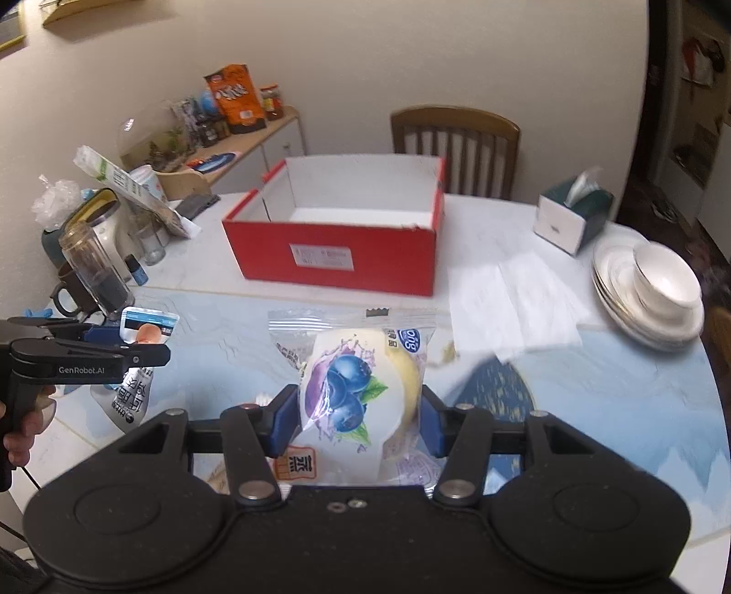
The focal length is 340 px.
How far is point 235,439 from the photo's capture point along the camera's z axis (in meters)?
0.07

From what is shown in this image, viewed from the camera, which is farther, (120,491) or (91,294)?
(91,294)

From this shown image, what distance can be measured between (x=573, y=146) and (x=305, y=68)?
100.4 centimetres

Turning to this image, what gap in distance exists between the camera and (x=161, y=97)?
0.82 m

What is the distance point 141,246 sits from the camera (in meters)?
0.54

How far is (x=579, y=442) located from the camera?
0.07 meters

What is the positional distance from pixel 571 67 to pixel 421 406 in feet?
4.04

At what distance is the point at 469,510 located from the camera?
0.05 metres

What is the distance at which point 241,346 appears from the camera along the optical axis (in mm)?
414

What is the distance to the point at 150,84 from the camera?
2.483 ft

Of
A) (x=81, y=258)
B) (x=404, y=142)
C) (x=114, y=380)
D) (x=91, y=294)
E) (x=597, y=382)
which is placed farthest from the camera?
(x=404, y=142)

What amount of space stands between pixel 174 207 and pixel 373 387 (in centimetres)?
82.8

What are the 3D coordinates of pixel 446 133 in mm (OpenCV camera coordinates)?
(309, -633, 1059)

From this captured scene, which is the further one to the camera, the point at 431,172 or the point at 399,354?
the point at 431,172

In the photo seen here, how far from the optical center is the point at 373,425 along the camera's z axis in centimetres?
11.5

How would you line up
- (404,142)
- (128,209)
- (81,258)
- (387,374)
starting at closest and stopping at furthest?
(387,374)
(81,258)
(128,209)
(404,142)

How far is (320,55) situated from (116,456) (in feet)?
4.20

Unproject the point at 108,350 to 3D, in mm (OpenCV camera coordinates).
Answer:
(-175, 26, 189)

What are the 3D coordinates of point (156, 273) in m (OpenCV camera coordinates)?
(-0.380, -0.073, 0.554)

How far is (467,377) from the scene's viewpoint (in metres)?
0.35

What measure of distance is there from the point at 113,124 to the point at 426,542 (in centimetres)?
112.4

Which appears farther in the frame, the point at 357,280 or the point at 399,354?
the point at 357,280

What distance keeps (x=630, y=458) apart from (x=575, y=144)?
113.2 centimetres
